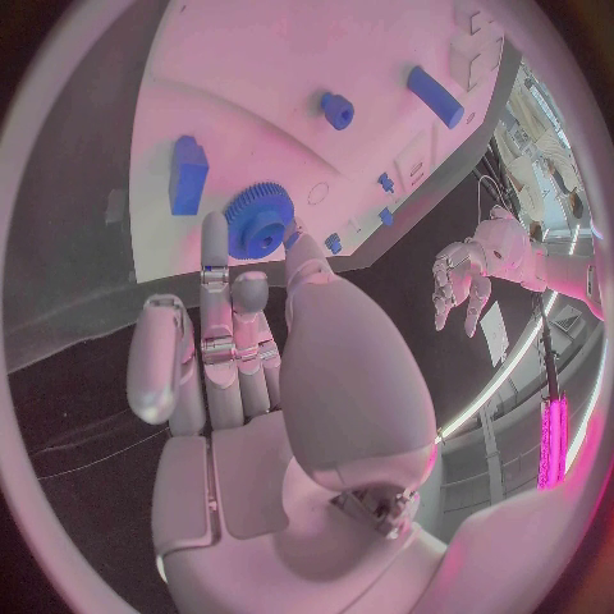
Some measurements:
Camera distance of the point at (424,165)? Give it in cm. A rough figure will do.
About 19cm.
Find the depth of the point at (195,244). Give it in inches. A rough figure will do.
The camera is 5in from the point at (195,244).
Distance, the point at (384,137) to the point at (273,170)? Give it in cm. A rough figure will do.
It comes to 10cm.
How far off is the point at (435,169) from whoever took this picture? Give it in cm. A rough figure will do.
Maybe 24cm.
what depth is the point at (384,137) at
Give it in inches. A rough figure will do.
It's roughly 4in from the lens.
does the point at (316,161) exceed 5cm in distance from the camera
yes
